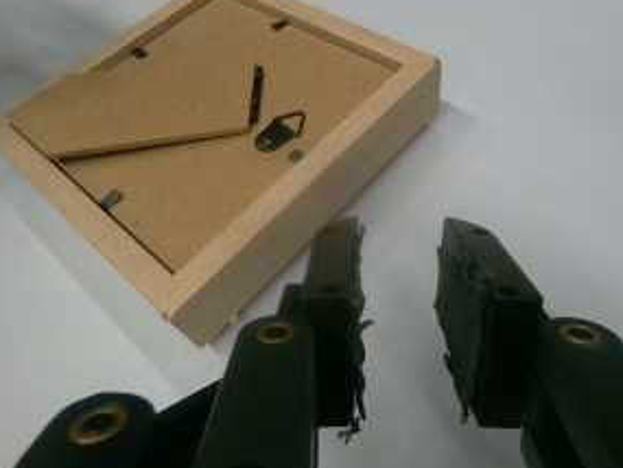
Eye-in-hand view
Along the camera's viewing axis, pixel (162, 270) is 133 mm out.
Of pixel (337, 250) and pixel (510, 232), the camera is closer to pixel (337, 250).
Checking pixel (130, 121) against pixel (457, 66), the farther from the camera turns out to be pixel (457, 66).
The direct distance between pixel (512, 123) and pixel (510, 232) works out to 49 mm.
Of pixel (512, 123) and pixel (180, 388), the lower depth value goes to pixel (180, 388).
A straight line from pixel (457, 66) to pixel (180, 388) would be 164 mm long.
